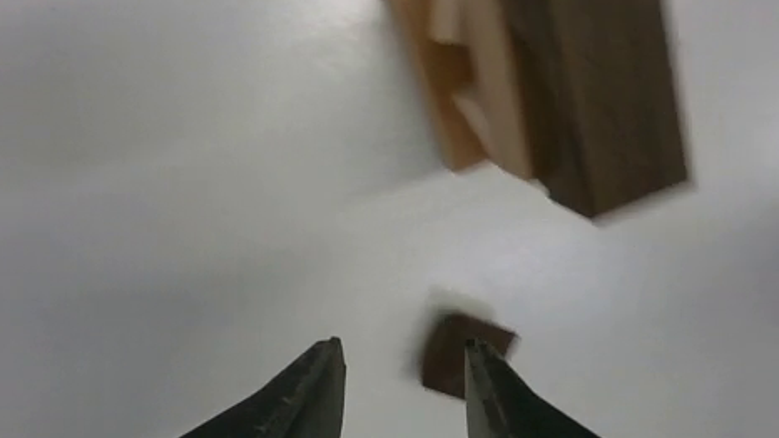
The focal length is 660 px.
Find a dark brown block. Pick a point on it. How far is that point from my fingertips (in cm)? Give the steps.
Where the fingertips would meet: pixel (401, 354), depth ≈ 14.9 cm
Dark brown block: pixel (585, 22), depth ≈ 14.5 cm
Forward = object depth - fingertip depth = 14.5 - 14.9 = -0.4 cm
Right of the fingertips ≈ 4.1 cm
Down from the fingertips ≈ -7.4 cm
Total distance = √(forward² + right² + down²) = √((-0.4)² + 4.1² + (-7.4)²) = 8.5 cm
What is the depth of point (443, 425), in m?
0.29
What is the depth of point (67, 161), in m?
0.22
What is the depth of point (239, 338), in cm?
25.5
